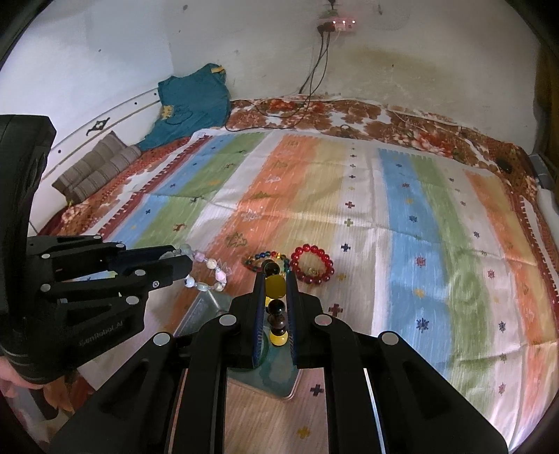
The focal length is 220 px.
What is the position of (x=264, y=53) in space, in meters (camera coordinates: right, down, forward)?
(-0.070, -0.853, 0.789)

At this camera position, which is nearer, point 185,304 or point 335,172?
point 185,304

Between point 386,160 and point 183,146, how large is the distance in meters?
0.730

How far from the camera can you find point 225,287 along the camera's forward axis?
0.318 metres

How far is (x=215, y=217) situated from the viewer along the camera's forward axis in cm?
43.0

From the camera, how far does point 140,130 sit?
87.2 cm

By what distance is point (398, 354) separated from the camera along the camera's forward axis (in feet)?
0.169

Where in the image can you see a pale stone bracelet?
[210, 265]

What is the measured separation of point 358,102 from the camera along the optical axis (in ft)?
2.607

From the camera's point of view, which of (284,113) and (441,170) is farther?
(284,113)

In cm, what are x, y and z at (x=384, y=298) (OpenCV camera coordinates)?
(15.5, 10.3, 27.8)

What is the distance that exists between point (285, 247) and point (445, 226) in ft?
1.161

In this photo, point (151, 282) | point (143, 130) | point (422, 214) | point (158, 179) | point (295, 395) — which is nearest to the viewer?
point (151, 282)

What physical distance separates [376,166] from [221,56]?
100.3 centimetres

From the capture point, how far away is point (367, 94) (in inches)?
30.76

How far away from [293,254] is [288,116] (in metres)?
0.698

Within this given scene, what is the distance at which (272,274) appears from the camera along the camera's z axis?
120 millimetres

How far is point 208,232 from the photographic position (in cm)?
40.1
